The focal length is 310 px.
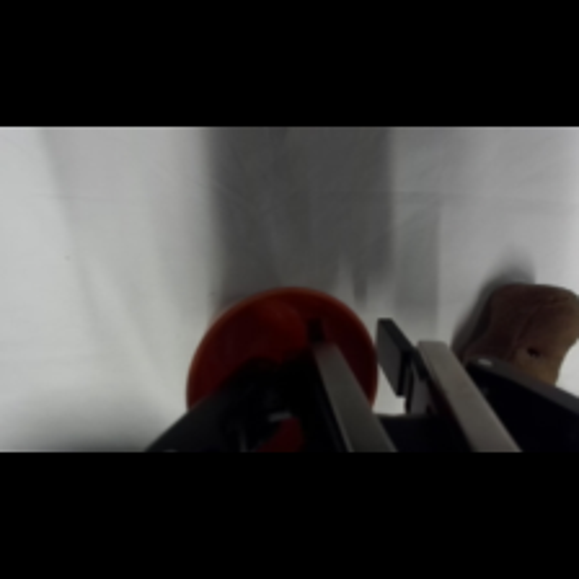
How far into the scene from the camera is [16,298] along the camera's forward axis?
189mm

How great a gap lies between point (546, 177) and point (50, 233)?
300 mm

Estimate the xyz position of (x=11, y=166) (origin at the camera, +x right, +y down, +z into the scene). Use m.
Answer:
(-0.154, -0.070, 0.173)

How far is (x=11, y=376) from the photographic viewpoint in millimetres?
200

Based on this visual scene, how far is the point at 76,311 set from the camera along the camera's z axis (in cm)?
19.3

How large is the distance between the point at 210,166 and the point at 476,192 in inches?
6.36

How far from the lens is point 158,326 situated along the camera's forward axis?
19.8cm

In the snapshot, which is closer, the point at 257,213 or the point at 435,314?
the point at 257,213

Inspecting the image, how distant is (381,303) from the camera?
204 millimetres

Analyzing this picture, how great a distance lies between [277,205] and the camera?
186mm

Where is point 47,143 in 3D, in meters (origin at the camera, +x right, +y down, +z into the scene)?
(-0.133, -0.082, 0.171)

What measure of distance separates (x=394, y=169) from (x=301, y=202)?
0.059m

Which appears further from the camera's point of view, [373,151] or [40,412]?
[40,412]

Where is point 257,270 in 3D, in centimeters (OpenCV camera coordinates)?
(-2.1, -1.5, 19.4)

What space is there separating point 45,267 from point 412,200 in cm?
22.4

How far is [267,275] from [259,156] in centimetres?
7.0

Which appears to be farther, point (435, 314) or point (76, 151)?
point (435, 314)

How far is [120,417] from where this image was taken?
211mm

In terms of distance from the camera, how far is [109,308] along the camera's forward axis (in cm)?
19.4

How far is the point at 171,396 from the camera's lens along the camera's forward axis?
21.0 centimetres

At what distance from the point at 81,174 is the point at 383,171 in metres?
0.174
